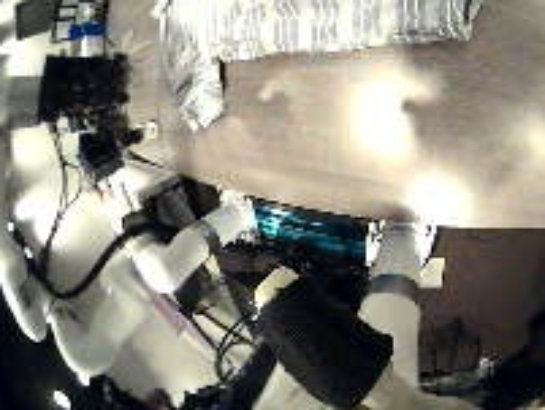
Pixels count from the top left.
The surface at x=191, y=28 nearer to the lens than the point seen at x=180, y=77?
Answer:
Yes
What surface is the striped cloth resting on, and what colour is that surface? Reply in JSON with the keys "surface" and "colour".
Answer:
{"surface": "tabletop", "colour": "light brown"}
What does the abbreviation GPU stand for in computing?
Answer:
Graphics processing unit
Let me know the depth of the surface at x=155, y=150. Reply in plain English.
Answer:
From the look of it, the surface at x=155, y=150 is 0.644 meters from the camera.
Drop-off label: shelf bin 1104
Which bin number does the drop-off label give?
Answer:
Bin 1104
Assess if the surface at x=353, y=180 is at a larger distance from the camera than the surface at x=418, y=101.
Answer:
Yes
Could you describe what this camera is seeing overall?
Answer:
A wide, distorted view shows a light brown tabletop with bright glare on it and a pale striped cloth near the top. Along the table's edge, two white robotic-looking parts sit on either side of a shiny blue-green item. The left side is cluttered with dark equipment, cables and white shapes.
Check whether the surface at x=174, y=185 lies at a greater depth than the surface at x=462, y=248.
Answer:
Yes
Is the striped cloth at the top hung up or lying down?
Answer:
It is lying down on the tabletop.
